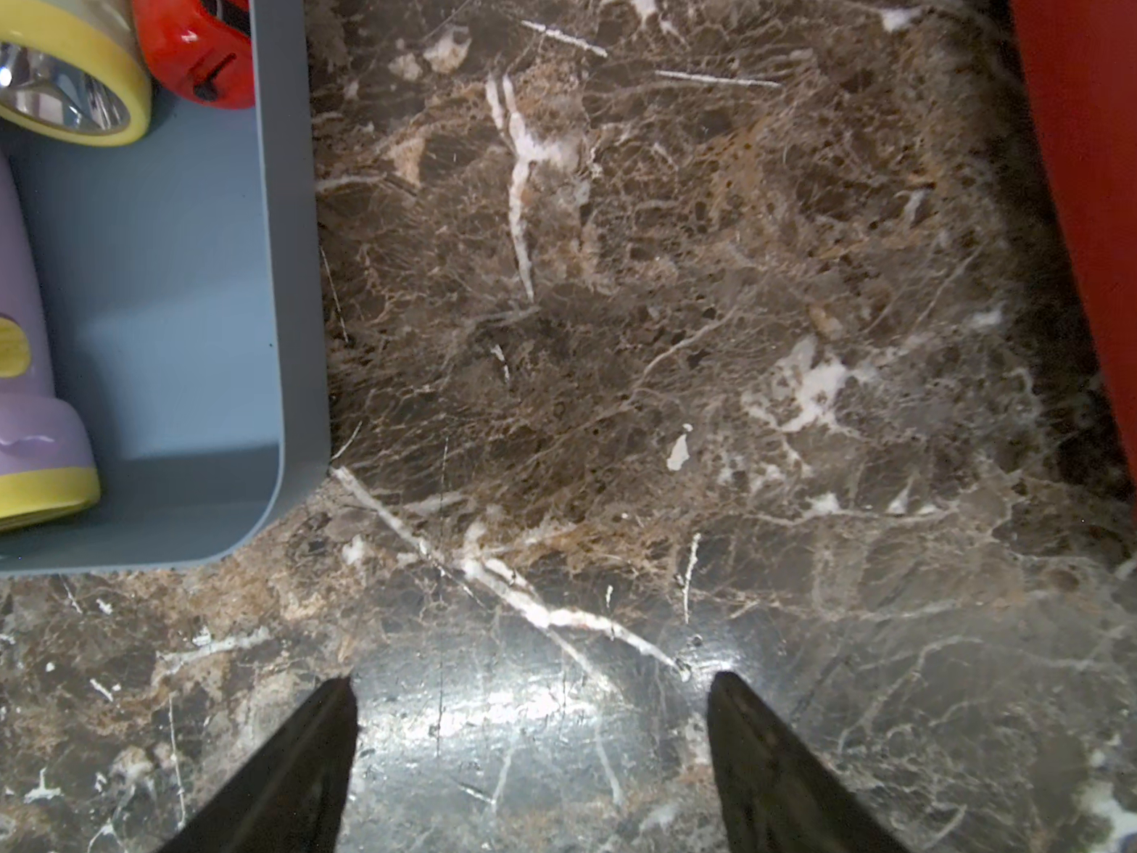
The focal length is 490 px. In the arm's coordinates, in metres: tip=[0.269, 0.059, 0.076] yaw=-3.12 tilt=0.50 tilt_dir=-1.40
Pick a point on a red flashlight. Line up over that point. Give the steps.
Red flashlight: at (191, 27)
Going straight down, the gripper lands at: (548, 594)
Offset right in the image ≈ -0.099 m
Offset up in the image ≈ 0.153 m
Image right, in the arm's axes = (cos(yaw), sin(yaw)) = (cos(-3.12), sin(-3.12)) = (-1.000, -0.022)
Image up, in the arm's axes = (-sin(yaw), cos(yaw)) = (0.022, -1.000)
Move = offset right · image right + offset up · image up = -0.099 · (-1.000, -0.022) + 0.153 · (0.022, -1.000) = (0.102, -0.151) m
New position = tip + move = (0.269, 0.059) + (0.102, -0.151) = (0.371, -0.092) m
Distance to move = √(0.102² + (-0.151)²) = 0.182 m
Lined up to begin with (within 0.02 m)? 0.182 ≥ 0.02, so no
